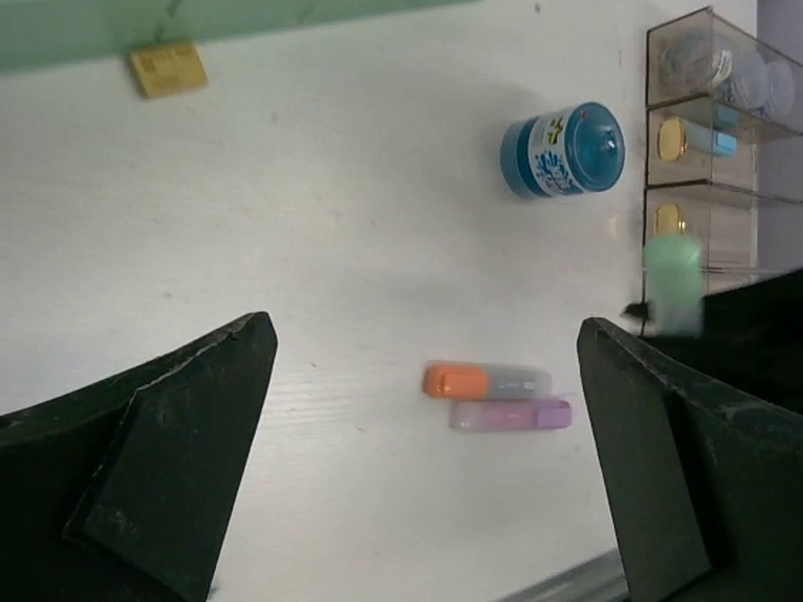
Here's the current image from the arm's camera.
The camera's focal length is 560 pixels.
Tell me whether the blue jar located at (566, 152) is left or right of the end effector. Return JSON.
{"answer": "right"}
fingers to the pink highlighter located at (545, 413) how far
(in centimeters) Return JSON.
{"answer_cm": 32.7}
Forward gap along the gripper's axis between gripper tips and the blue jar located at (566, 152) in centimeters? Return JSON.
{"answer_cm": 22.2}
